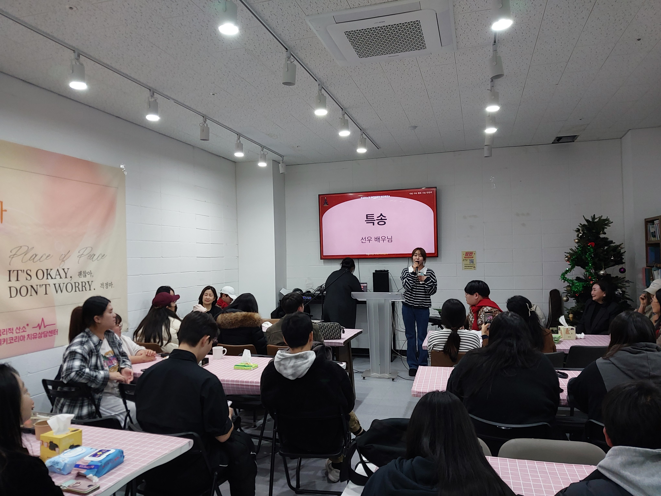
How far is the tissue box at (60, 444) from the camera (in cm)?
247.3
